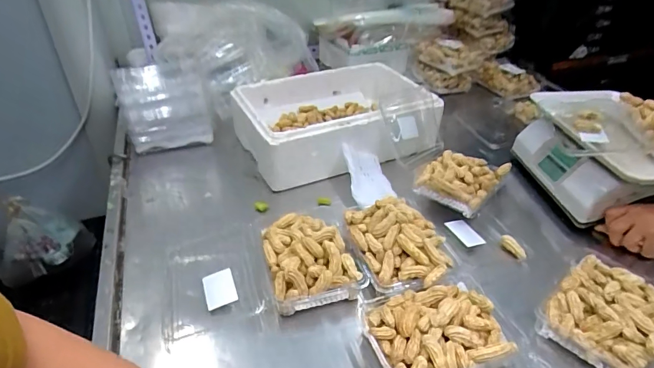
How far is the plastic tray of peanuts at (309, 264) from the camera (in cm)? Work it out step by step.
Opposite edges: (293, 212), (316, 307)
Physical size ≈ 13.6 cm
Size in pixels = √((316 − 293)² + (307 − 212)²) = 98 px
Focal length ≈ 410 px
Distance from the camera = focal length × physical size ÷ size in pixels = 410 × 13.6 ÷ 98 = 56.9 cm
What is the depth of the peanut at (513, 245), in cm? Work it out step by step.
Opposite edges: (501, 236), (526, 258)
Physical size ≈ 5.0 cm
Size in pixels = √((526 − 501)² + (258 − 236)²) = 33 px
Distance from the camera = focal length × physical size ÷ size in pixels = 410 × 5.0 ÷ 33 = 62.1 cm
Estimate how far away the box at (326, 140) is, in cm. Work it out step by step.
Opposite edges: (233, 123), (417, 86)
Physical size ≈ 38.3 cm
Size in pixels = √((417 − 233)² + (123 − 86)²) = 188 px
Distance from the camera = focal length × physical size ÷ size in pixels = 410 × 38.3 ÷ 188 = 83.5 cm
